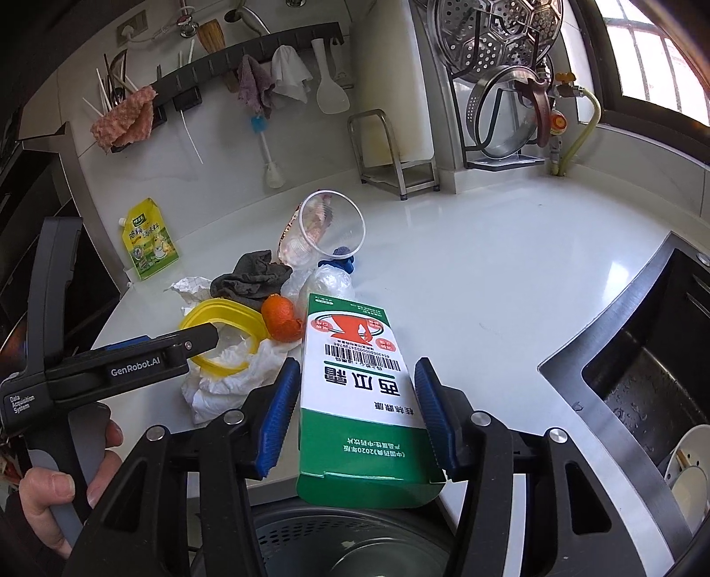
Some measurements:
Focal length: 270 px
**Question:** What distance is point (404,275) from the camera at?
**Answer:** Around 10.6 inches

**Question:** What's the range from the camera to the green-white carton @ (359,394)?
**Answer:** Around 4.1 inches

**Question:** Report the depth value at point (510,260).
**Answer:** Around 9.7 inches

